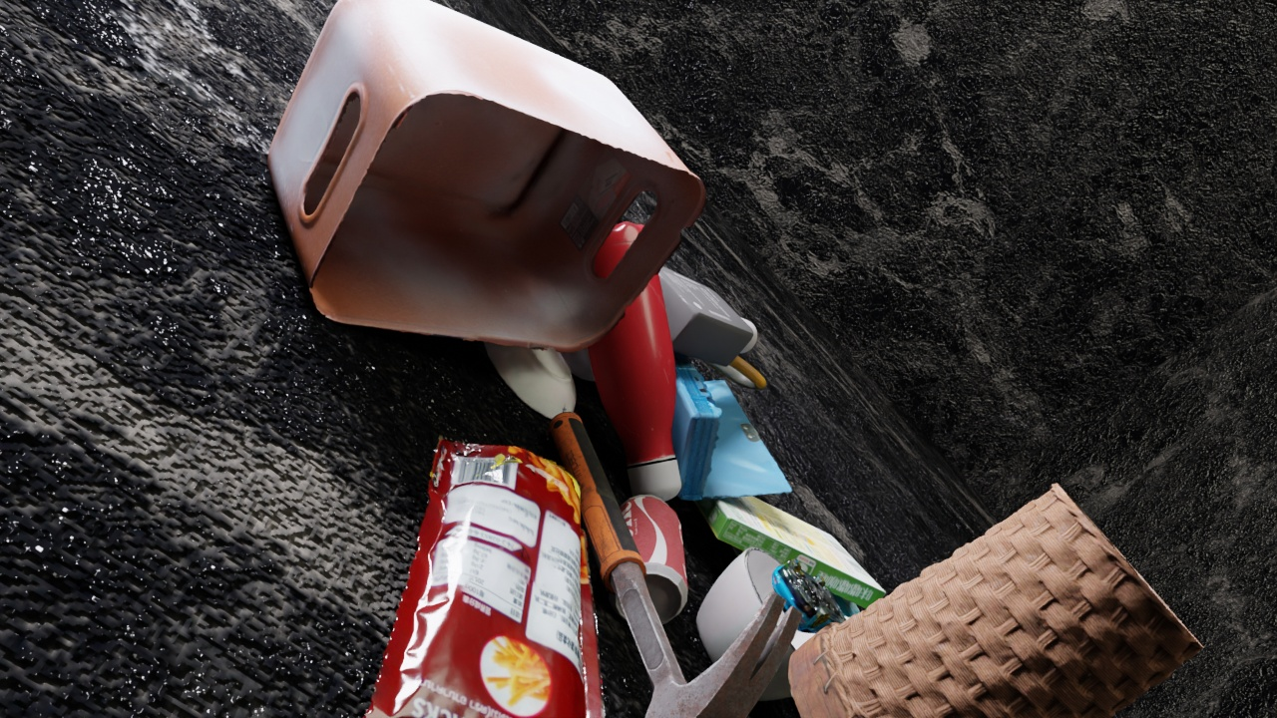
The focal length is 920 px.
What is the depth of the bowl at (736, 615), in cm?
71.2
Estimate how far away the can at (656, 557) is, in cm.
65.3
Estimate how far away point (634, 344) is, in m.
0.753
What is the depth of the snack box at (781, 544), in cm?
85.4
